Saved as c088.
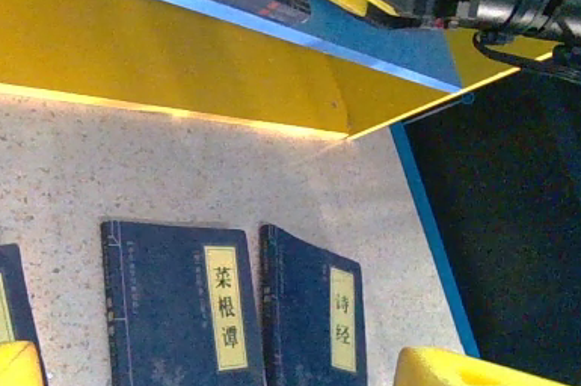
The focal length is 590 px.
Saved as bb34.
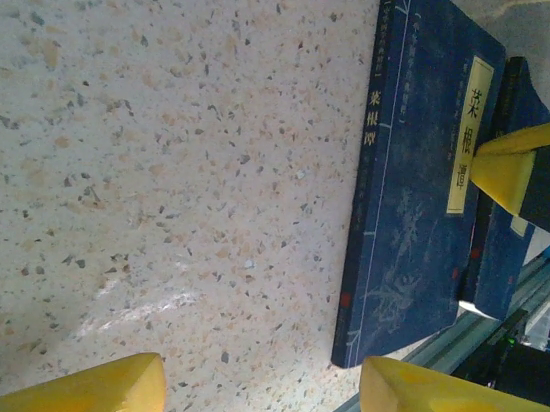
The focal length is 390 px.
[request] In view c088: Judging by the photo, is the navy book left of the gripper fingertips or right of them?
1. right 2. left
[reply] 2. left
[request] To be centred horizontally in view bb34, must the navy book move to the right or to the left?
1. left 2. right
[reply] 1. left
